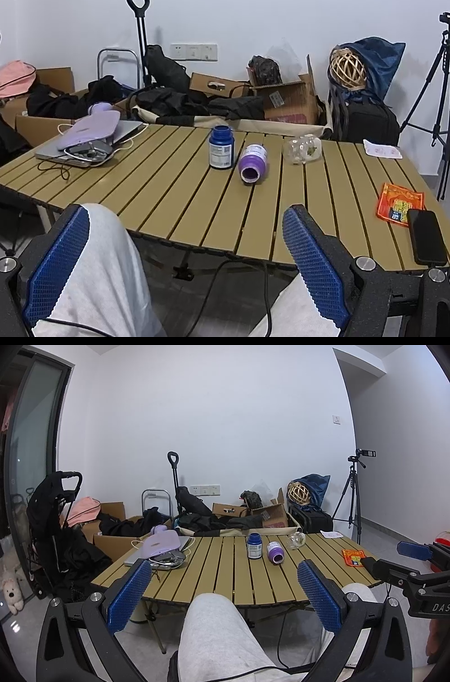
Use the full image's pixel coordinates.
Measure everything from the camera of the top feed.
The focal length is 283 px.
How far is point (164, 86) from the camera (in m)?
1.229
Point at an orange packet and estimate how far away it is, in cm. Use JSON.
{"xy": [399, 201], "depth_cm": 46.3}
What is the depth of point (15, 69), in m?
1.563
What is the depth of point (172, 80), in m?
1.254
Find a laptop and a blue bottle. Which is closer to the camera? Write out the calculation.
Laptop: pixel (55, 151), depth: about 74.6 cm
Blue bottle: pixel (220, 148), depth: about 65.0 cm
Compare the depths: 65.0 < 74.6
Closer to the camera: blue bottle
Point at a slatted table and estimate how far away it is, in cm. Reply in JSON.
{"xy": [172, 212], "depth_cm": 52.2}
